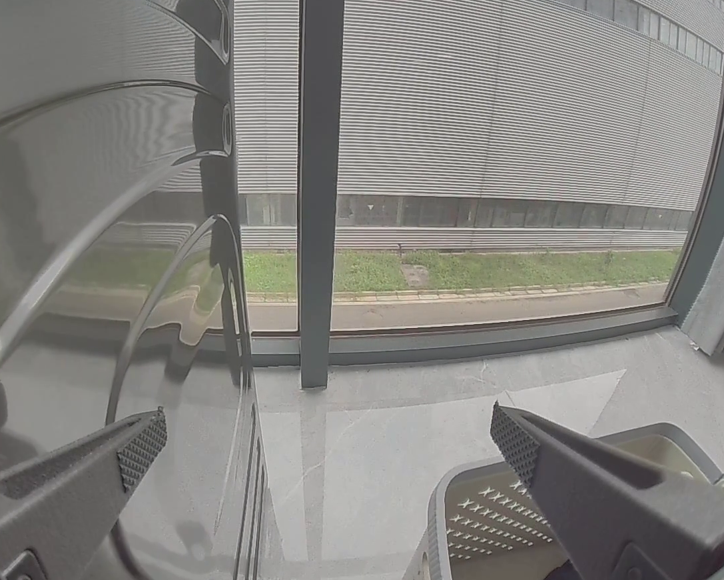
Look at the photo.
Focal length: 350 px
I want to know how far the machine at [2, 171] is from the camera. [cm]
It's roughly 5.3 centimetres from the lens.
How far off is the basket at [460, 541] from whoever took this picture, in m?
0.453 metres.
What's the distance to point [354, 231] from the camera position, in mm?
836 millimetres.
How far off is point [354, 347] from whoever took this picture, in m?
0.948 metres, roughly.
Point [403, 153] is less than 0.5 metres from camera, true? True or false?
False.
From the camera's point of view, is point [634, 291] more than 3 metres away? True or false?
False.
